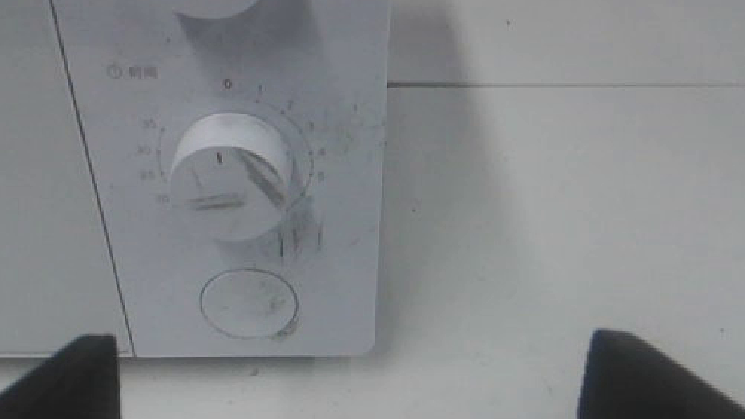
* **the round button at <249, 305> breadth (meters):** 0.036
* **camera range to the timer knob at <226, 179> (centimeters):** 22.4
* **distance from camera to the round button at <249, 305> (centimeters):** 27.7
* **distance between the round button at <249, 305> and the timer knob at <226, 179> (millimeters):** 70
